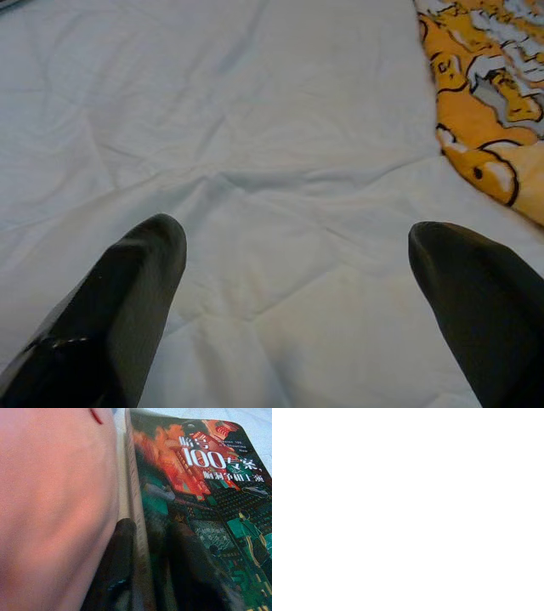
please estimate depth for the book at (200,492)
No need to be exact. Answer in a sentence.
The book at (200,492) lies at roughly 12 cm from the camera.

please estimate depth for the point at (163,515)
No need to be exact. Answer in a sentence.
The point at (163,515) lies at roughly 11 cm from the camera.

please estimate depth for the point at (129,541)
No need to be exact. Answer in a sentence.
The point at (129,541) lies at roughly 7 cm from the camera.

